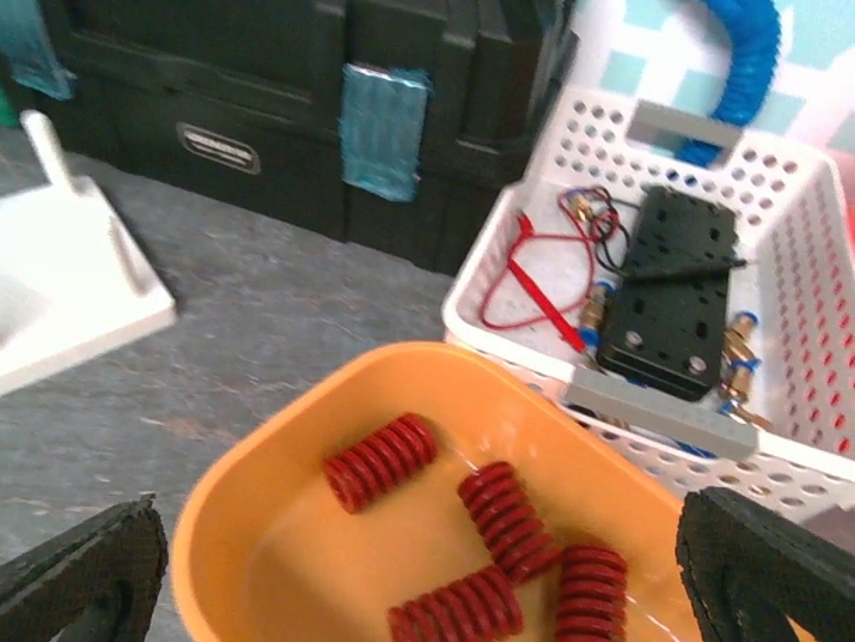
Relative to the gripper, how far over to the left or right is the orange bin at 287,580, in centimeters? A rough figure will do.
left 5
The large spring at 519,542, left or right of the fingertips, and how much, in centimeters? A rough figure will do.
right 5
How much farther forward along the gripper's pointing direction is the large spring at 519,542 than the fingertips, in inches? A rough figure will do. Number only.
4
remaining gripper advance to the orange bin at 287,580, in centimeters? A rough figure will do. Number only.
10
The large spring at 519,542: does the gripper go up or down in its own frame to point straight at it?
down
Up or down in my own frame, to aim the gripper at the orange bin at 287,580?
down
